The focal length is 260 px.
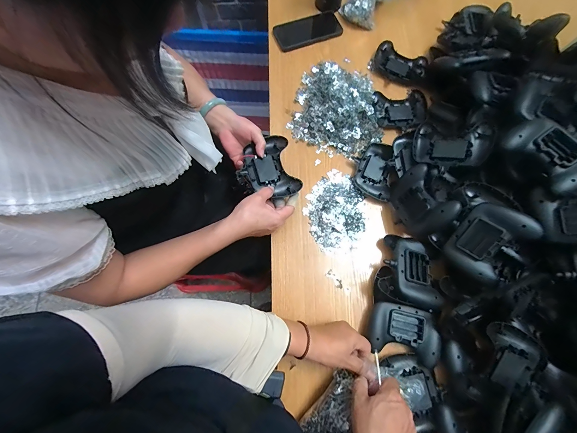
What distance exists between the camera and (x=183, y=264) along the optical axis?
404mm

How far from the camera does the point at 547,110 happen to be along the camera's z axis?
0.42 m

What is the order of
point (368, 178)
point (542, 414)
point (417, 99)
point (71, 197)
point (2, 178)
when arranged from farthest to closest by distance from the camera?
point (417, 99) → point (368, 178) → point (542, 414) → point (71, 197) → point (2, 178)

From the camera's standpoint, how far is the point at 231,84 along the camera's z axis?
4.950ft

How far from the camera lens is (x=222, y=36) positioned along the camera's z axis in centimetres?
120.6

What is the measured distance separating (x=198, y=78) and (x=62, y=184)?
0.45 m

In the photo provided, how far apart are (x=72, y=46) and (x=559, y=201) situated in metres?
0.59

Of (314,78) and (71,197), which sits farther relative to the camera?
(314,78)

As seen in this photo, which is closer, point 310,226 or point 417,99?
point 310,226

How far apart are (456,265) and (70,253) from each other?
0.54 metres

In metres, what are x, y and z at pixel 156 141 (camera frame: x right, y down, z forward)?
(-0.169, -0.096, 0.331)

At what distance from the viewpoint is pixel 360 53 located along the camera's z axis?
658mm

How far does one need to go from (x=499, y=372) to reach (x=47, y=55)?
676 mm

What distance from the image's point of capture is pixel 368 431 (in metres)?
0.30

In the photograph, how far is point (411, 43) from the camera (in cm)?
64.7

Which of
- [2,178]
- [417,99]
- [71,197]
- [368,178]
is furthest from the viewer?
[417,99]

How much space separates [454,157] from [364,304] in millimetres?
315

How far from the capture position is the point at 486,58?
514mm

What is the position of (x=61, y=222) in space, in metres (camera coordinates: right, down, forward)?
(-0.230, 0.006, 0.262)

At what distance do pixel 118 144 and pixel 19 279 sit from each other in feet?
0.56

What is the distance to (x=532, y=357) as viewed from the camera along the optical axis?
388 mm

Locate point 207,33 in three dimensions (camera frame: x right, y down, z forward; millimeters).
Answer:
(-377, -850, 1202)

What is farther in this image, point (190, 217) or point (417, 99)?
point (417, 99)
